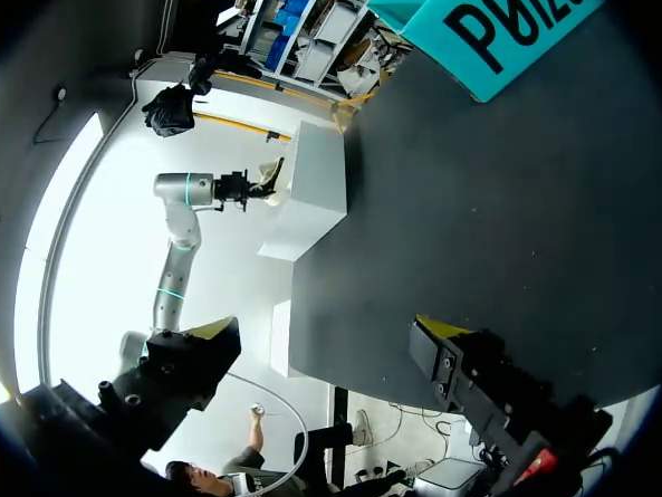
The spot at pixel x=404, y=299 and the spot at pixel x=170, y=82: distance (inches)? 103 inches.
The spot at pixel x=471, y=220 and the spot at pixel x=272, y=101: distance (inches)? 90 inches.
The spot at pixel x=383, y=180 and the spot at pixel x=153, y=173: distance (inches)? 75 inches.
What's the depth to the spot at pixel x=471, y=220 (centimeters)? 25 centimeters.
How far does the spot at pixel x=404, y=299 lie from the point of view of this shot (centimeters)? 33 centimeters.
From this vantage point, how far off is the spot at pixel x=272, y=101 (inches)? 75 inches.
